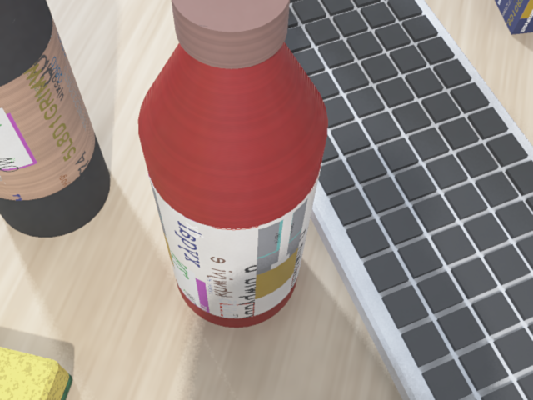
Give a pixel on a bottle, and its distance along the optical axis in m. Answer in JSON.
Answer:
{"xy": [233, 157], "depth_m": 0.176}

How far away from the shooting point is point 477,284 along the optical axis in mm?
292

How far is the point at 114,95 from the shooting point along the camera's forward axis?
0.360 metres

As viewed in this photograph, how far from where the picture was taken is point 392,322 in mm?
284

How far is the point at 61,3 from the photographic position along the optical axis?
39.4 cm

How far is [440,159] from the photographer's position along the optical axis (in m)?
0.326

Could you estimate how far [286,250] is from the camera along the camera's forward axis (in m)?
0.233

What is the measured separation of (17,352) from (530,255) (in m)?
0.242

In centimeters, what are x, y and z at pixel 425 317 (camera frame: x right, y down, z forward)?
(7.4, 5.5, 28.6)

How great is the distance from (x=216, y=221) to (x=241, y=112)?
0.140ft

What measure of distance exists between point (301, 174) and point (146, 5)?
0.254m

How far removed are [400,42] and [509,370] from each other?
0.195 m

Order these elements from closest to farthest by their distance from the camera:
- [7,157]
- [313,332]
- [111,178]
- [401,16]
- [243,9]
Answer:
[243,9] < [7,157] < [313,332] < [111,178] < [401,16]

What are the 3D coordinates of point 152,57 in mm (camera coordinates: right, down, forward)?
(-70, -87, 375)

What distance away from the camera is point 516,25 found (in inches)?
15.20

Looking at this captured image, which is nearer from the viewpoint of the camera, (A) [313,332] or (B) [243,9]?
(B) [243,9]

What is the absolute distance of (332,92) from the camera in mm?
345

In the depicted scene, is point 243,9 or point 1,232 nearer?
point 243,9
